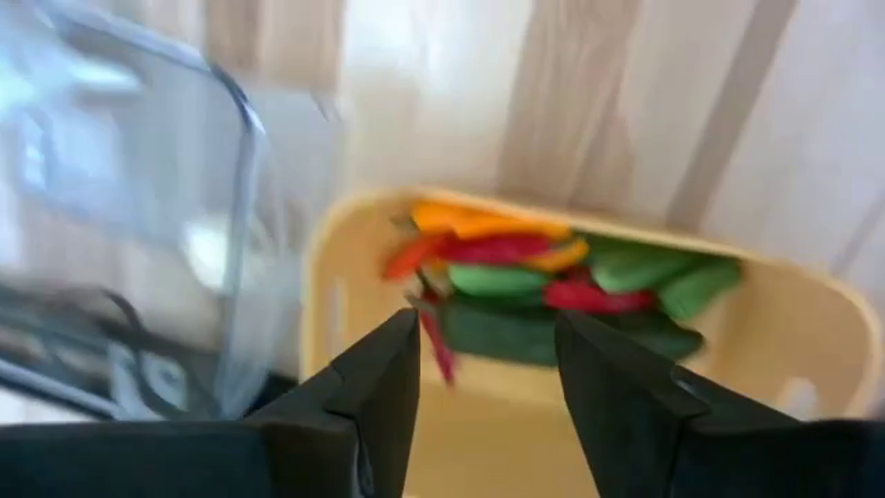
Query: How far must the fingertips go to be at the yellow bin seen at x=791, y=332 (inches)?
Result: 5.8in in a straight line.
